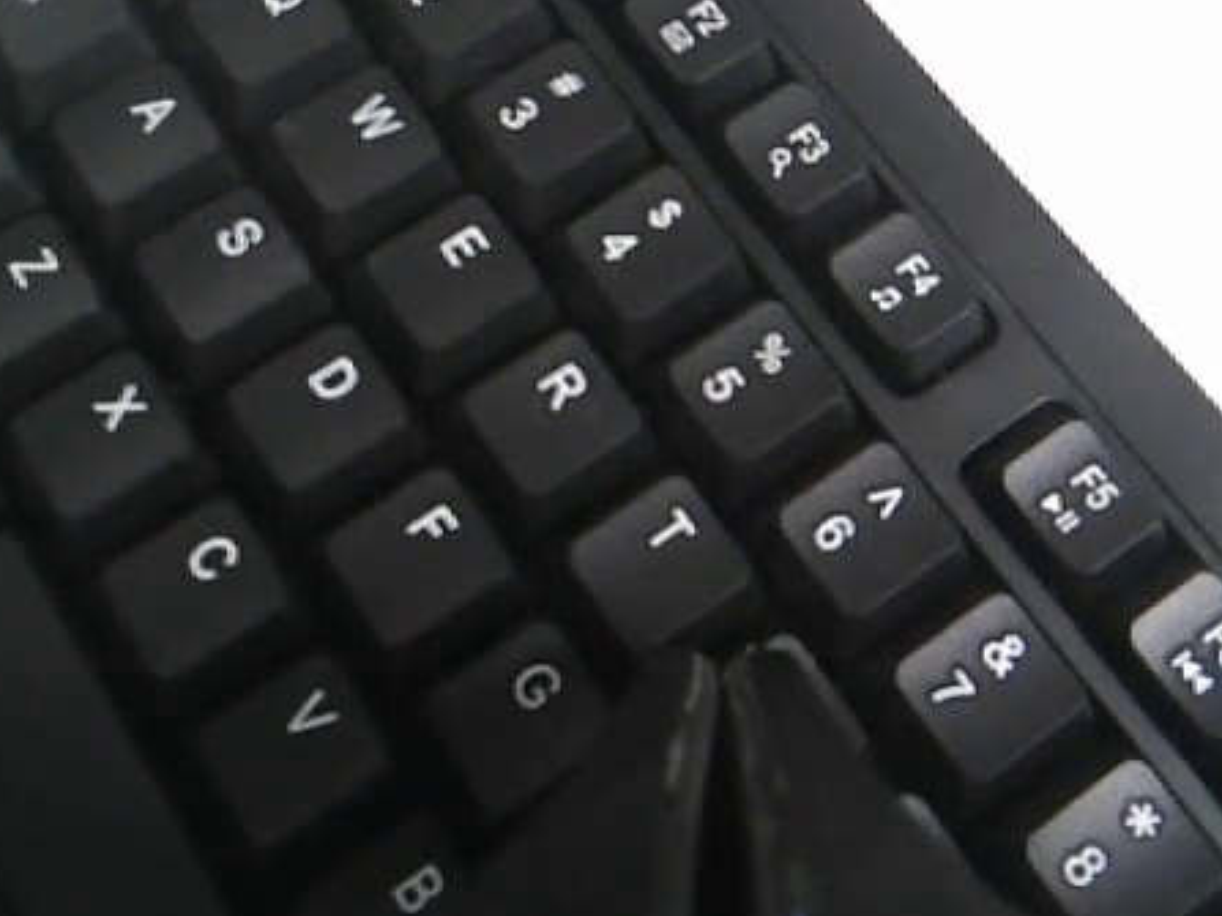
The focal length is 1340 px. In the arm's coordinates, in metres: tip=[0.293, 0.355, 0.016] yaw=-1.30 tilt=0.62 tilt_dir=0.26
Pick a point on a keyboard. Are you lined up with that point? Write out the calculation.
Keyboard: pixel (419, 280)
Where the gripper would land, going straight down: (715, 818)
Gap right in the picture ≈ -0.031 m
Gap up in the picture ≈ 0.054 m
Picture right, in the arm's axes = (cos(yaw), sin(yaw)) = (cos(-1.30), sin(-1.30)) = (0.267, -0.964)
Picture up, in the arm's axes = (-sin(yaw), cos(yaw)) = (0.964, 0.267)
Move = gap right * picture right + gap up * picture up = -0.031 * (0.267, -0.964) + 0.054 * (0.964, 0.267) = (0.044, 0.044) m
Target = tip + move = (0.293, 0.355) + (0.044, 0.044) = (0.337, 0.399) m
Length of the move = sqrt(0.044^2 + 0.044^2) = 0.062 m
Lined up (within 0.02 m)? 0.062 >= 0.02, so no
